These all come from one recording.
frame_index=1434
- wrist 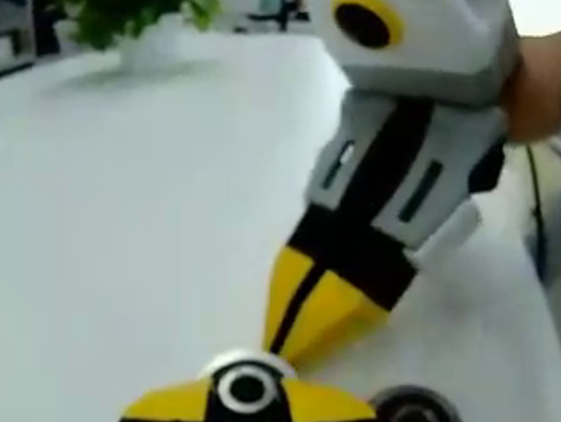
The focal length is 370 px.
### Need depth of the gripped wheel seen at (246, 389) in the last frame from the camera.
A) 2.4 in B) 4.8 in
B

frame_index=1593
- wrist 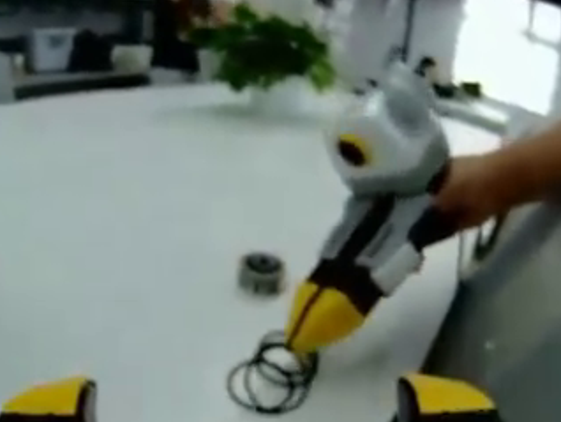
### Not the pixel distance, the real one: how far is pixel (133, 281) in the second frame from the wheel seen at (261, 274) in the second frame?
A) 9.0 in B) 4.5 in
B

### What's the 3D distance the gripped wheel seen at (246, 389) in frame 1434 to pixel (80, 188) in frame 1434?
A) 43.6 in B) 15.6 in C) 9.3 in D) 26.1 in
C

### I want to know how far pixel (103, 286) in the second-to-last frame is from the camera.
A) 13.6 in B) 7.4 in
B

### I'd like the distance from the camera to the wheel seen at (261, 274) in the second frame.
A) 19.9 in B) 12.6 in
B

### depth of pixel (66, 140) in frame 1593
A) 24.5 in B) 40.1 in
A

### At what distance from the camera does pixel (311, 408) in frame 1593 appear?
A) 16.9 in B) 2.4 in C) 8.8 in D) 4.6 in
C

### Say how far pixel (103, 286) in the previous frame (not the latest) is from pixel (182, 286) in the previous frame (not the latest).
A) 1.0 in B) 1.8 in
B

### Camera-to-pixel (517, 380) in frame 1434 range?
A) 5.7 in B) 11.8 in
A

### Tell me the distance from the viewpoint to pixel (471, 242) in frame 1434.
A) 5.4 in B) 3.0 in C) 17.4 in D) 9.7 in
D

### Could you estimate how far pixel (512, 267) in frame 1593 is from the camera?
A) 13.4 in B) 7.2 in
A

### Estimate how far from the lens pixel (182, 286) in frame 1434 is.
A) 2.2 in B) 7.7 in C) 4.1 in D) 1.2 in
B

